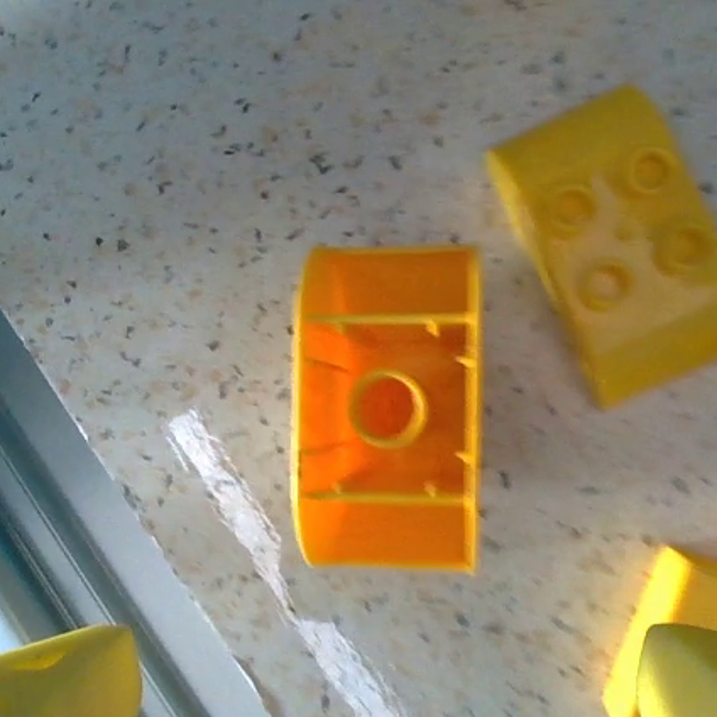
The alignment correction needed for the yellow lego at (614, 224) in the gripper's frame is 4.4 cm right and 4.9 cm up.
Counting only the direction the gripper points, the yellow lego at (614, 224) is ahead of the jaw tips by 6.2 cm.
